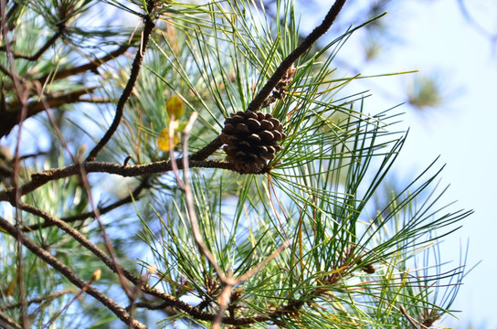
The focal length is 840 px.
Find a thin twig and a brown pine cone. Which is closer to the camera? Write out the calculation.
Thin twig: pixel (191, 206), depth: about 54.1 cm
Brown pine cone: pixel (251, 140), depth: about 73.9 cm
Comparison: 54.1 < 73.9
Closer: thin twig
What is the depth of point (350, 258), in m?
0.838
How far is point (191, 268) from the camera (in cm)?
84.0
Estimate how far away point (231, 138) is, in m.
0.737
